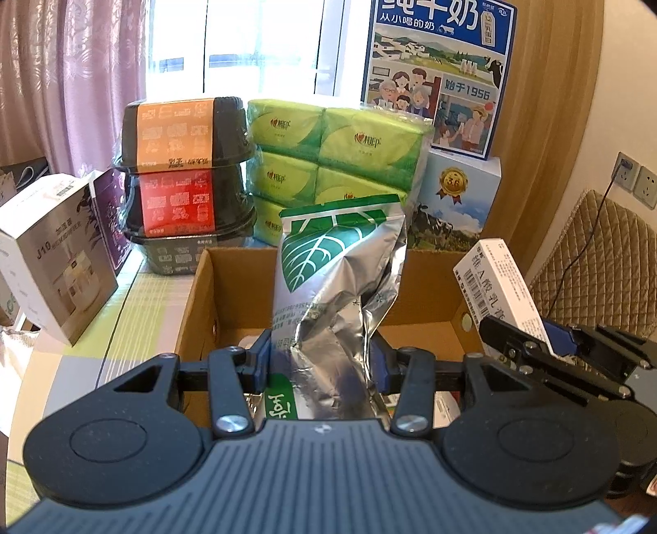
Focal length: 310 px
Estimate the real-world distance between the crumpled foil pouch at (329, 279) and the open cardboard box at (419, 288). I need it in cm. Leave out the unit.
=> 27.2
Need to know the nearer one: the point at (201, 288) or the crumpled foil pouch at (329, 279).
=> crumpled foil pouch at (329, 279)
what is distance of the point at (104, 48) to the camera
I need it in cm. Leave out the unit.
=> 77.4
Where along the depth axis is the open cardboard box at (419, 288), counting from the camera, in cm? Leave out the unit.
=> 36.8
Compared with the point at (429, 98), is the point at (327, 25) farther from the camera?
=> yes
